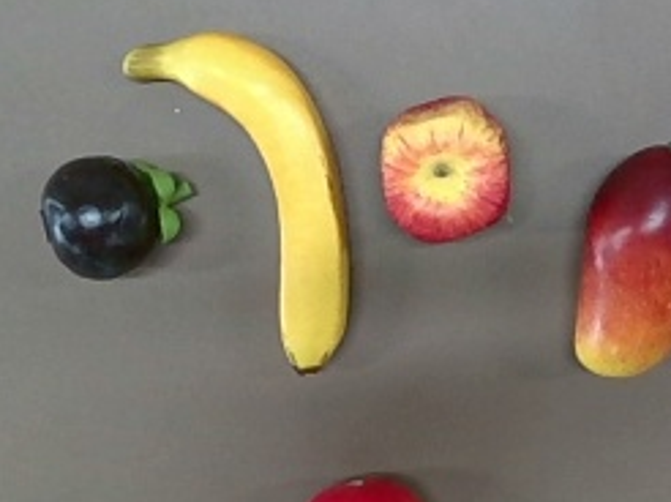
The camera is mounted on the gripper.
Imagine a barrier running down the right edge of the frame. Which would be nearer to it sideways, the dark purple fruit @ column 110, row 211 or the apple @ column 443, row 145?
the apple
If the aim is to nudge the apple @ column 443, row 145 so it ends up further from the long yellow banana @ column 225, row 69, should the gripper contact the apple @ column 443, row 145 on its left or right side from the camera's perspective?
left
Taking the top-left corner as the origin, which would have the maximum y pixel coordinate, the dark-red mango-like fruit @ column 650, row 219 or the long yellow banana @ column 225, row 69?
the dark-red mango-like fruit
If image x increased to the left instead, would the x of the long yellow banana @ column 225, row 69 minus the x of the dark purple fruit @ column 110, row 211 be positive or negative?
negative
